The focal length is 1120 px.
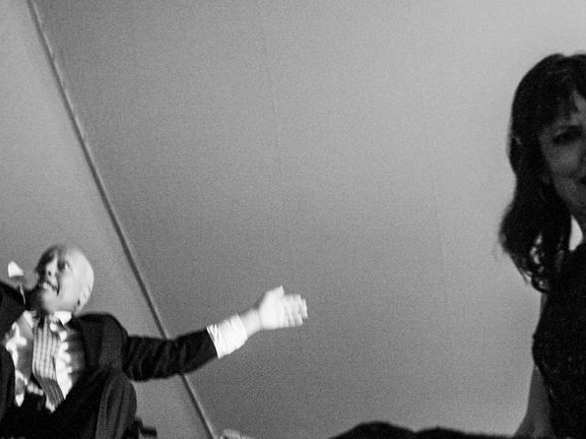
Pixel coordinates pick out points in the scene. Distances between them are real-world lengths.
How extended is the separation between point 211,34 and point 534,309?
123 centimetres

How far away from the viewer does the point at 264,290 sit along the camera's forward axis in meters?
3.40

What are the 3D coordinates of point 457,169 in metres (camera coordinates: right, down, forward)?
(0.47, -0.14, 3.17)

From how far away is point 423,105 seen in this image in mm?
3141

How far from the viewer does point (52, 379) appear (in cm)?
228

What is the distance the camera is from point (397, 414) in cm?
335

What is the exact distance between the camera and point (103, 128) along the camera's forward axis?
133 inches

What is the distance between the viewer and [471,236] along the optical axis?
321 cm

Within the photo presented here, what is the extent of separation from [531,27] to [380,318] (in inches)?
37.6

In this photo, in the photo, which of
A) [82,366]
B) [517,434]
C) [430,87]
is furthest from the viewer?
[430,87]

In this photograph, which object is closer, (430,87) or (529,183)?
(529,183)

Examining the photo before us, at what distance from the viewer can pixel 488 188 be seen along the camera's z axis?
3.19 m

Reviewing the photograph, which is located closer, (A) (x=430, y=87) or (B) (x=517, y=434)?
(B) (x=517, y=434)

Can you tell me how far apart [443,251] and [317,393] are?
1.93 feet

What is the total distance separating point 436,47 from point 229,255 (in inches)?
35.2

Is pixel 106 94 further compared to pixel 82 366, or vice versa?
pixel 106 94

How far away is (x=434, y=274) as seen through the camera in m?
3.25

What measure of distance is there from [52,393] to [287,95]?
1315mm

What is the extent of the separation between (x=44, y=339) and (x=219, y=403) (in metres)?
1.26

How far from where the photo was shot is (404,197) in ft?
10.5

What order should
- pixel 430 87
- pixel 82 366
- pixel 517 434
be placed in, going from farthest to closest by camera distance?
pixel 430 87 → pixel 82 366 → pixel 517 434

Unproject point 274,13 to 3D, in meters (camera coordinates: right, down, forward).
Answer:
(-0.05, -0.58, 3.20)

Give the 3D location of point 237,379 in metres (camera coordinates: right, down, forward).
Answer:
(-0.17, 0.50, 3.48)
